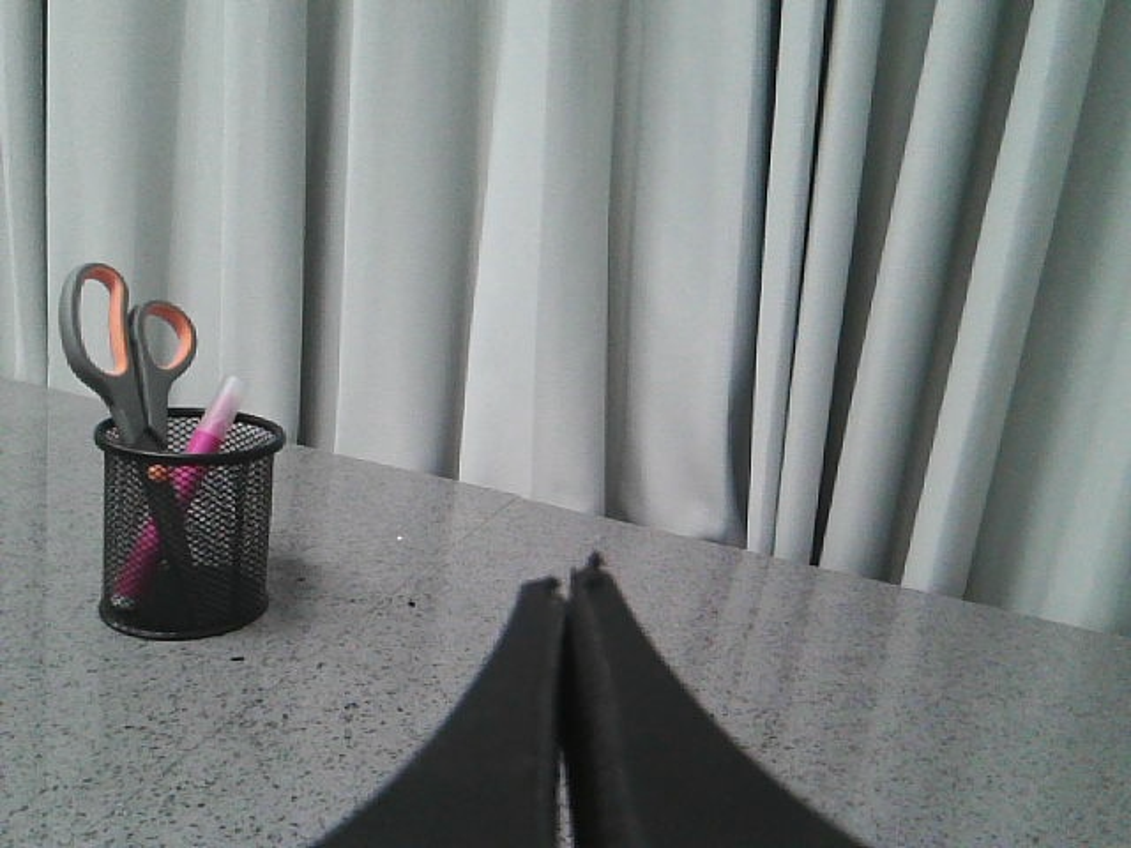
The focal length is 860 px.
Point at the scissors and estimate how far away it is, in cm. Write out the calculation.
Pixel: (135, 387)
Edges: (62, 337), (179, 375)
Apparent span = sqrt((179 - 62)^2 + (375 - 337)^2) = 123 px
Actual span: about 6.1 cm
Distance from the camera = focal length * actual span / apparent span = 860 * 6.1 / 123 = 42.7 cm
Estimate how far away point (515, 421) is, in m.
0.711
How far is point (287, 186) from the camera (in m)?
0.730
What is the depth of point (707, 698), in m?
0.445
